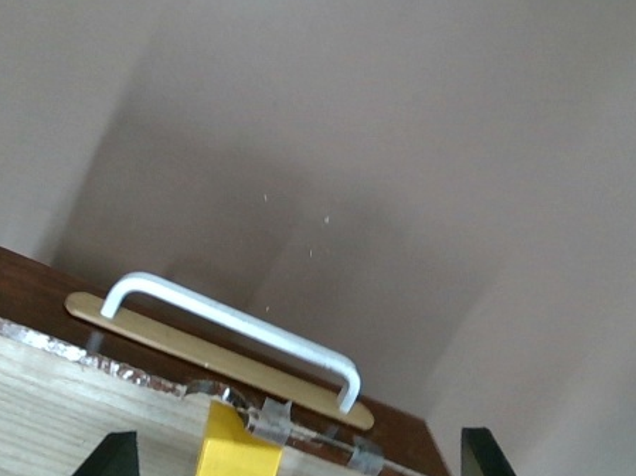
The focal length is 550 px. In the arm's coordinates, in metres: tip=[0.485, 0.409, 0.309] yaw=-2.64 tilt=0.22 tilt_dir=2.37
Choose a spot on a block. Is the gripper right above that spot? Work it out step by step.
Block: at (235, 471)
Spot straight below the gripper: (294, 191)
Gap right in the picture ~ -0.041 m
Gap up in the picture ~ -0.131 m
Picture right, in the arm's axes = (cos(yaw), sin(yaw)) = (cos(-2.64), sin(-2.64)) = (-0.877, -0.481)
Picture up, in the arm's axes = (-sin(yaw), cos(yaw)) = (0.481, -0.877)
Move = gap right * picture right + gap up * picture up = -0.041 * (-0.877, -0.481) + (-0.131) * (0.481, -0.877) = (-0.027, 0.135) m
Goal = tip + move = (0.485, 0.409) + (-0.027, 0.135) = (0.458, 0.544) m
Distance to move = sqrt((-0.027)**2 + 0.135**2) = 0.138 m
Lined up (within 0.02 m)? 0.138 >= 0.02, so no
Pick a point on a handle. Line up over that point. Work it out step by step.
Handle: at (235, 323)
Spot straight below the gripper: (294, 191)
Gap right in the picture ~ -0.037 m
Gap up in the picture ~ -0.042 m
Picture right, in the arm's axes = (cos(yaw), sin(yaw)) = (cos(-2.64), sin(-2.64)) = (-0.877, -0.481)
Picture up, in the arm's axes = (-sin(yaw), cos(yaw)) = (0.481, -0.877)
Move = gap right * picture right + gap up * picture up = -0.037 * (-0.877, -0.481) + (-0.042) * (0.481, -0.877) = (0.012, 0.055) m
Goal = tip + move = (0.485, 0.409) + (0.012, 0.055) = (0.497, 0.464) m
Distance to move = sqrt(0.012**2 + 0.055**2) = 0.056 m
Lined up before moving (within 0.02 m)? 0.056 >= 0.02, so no
